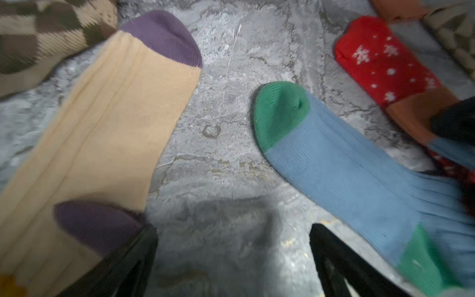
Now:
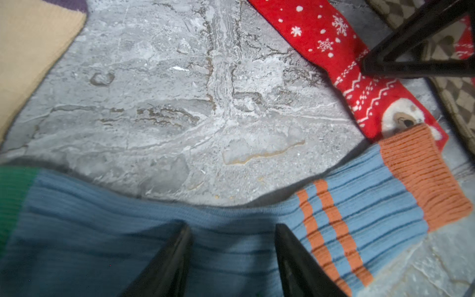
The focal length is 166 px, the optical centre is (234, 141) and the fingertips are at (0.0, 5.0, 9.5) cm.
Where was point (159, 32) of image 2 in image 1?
[255, 86]
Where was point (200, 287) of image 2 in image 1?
out of view
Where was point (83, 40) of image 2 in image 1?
[196, 93]
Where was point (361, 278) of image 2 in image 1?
out of view
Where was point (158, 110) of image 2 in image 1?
[256, 164]
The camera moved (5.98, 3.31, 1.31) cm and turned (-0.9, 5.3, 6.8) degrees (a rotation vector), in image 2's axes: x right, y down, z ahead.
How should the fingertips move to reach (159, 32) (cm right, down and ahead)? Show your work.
In image 1: (255, 86)
Lens distortion: small
Corrected for the turn = (255, 86) rotated by (0.9, -5.3, -6.8) degrees = (233, 82)
Parallax in x = 233 − 159 = 74 px
Pixels from centre = 233 − 234 = -1 px
Depth = (focal length × move right − pixels from centre × move ahead) / parallax = (166 × 5.98 − (-1) × 1.31) / 74 = (992.68 − (-1.31)) / 74 = 993.99 / 74 = 13.4 cm
Right of the camera ≈ -6.0 cm
Down from the camera ≈ -8.3 cm
Offset = (right, down, depth) − fingertips = (-6.0, -8.3, 13.4) − (0.0, 5.0, 9.5) = (-6.0, -13.3, 3.9) cm
Between the fingers? no
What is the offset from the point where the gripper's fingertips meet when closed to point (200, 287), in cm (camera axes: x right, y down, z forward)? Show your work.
In image 1: out of view, so can't triangulate
Depth ≈ 9.1 cm
Right of the camera ≈ -1.9 cm
Down from the camera ≈ 7.5 cm
Offset = (right, down, depth) − fingertips = (-1.9, 7.5, 9.1) − (0.0, 5.0, 9.5) = (-1.9, 2.5, -0.4) cm
Between the fingers? no
